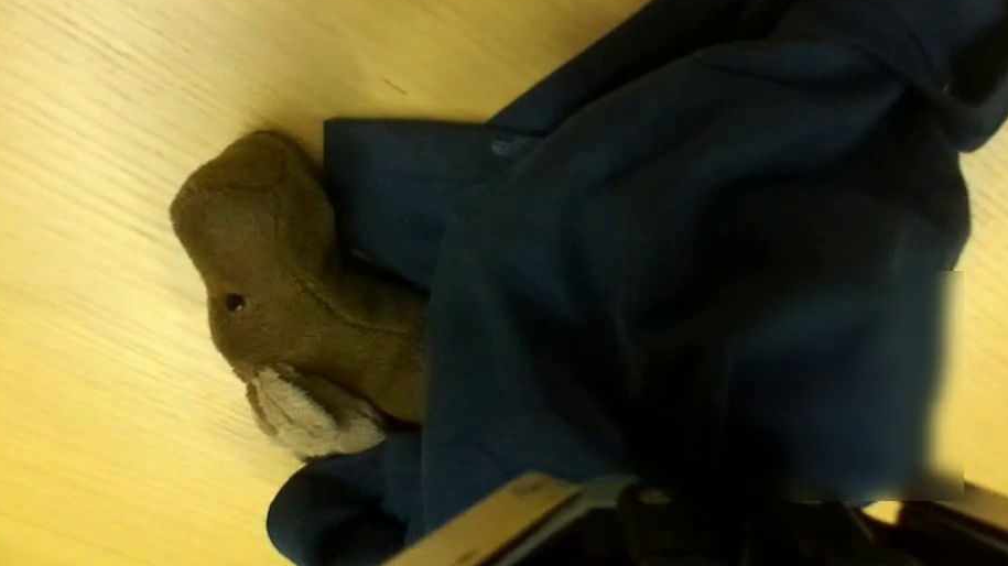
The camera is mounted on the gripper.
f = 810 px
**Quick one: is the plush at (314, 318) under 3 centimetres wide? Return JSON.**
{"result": false}

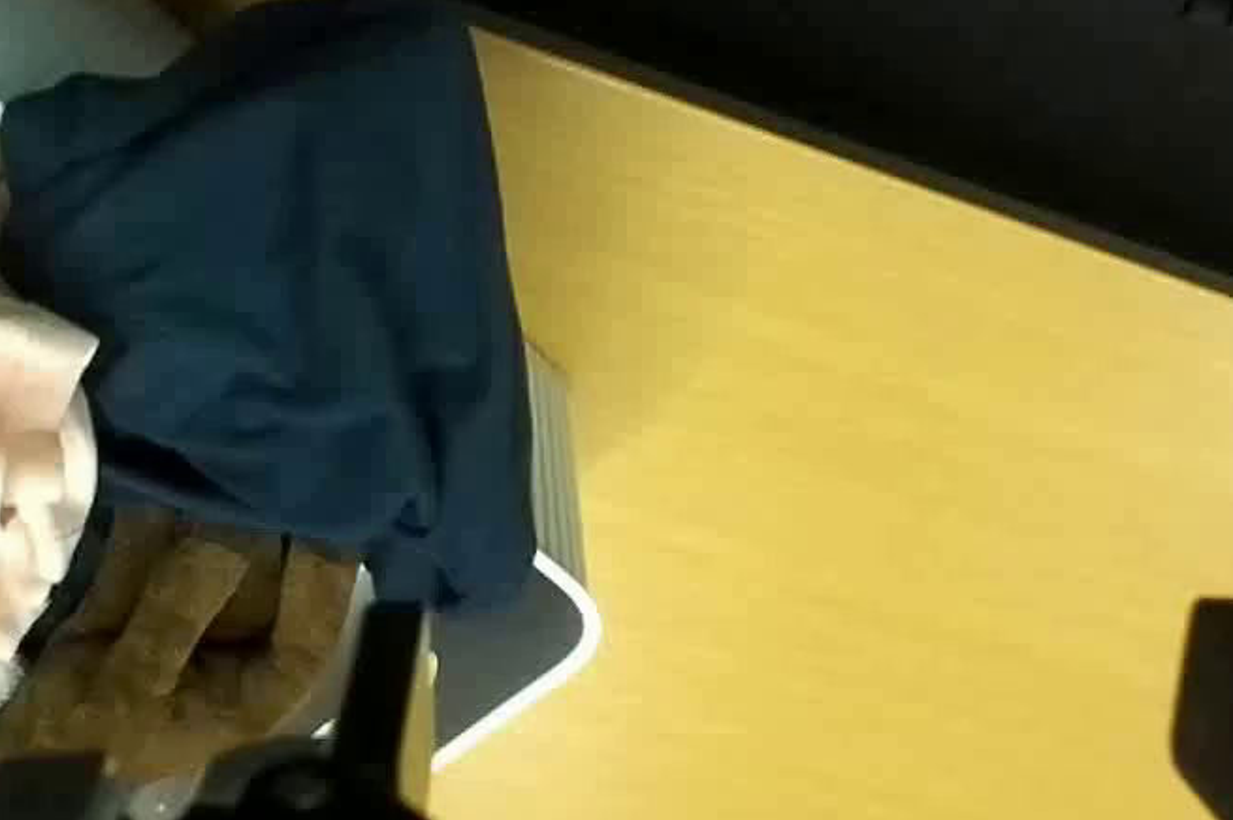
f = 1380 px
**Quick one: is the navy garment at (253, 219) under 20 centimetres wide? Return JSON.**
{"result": true}

